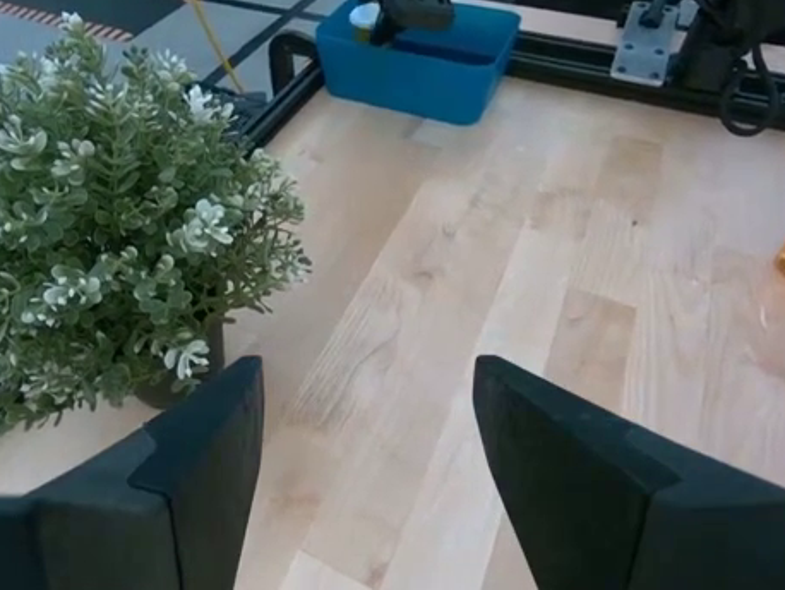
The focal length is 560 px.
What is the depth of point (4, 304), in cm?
21.5
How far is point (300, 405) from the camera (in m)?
0.356
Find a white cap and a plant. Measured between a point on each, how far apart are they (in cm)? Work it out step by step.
White cap: pixel (364, 14), depth ≈ 56.9 cm
Plant: pixel (98, 230), depth ≈ 22.4 cm
Difference across the image ≈ 29.0 cm
Depth difference = 56.9 - 22.4 = 34.5 cm
Straight-line distance = √(difference across the image² + depth difference²) = √(29.0² + 34.5²) = 45.1 cm
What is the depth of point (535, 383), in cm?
9.2
